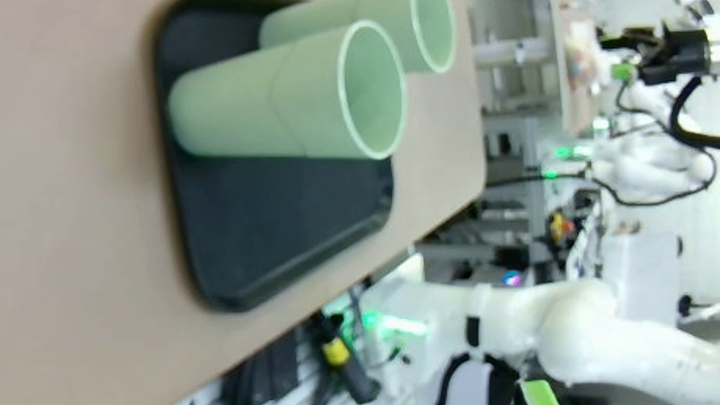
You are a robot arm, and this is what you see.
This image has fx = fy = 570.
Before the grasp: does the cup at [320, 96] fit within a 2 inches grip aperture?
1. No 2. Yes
1
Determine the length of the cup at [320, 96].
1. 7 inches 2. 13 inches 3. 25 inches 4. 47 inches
1
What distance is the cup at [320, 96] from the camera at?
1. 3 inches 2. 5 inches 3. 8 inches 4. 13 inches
4
